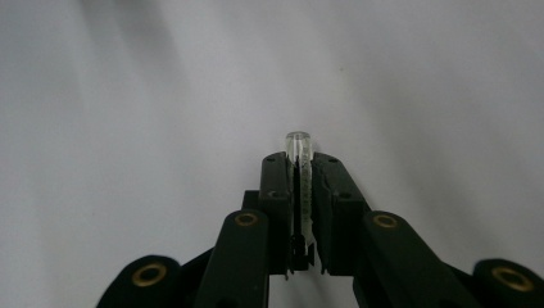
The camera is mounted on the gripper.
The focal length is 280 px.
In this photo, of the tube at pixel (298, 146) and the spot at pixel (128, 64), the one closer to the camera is the tube at pixel (298, 146).
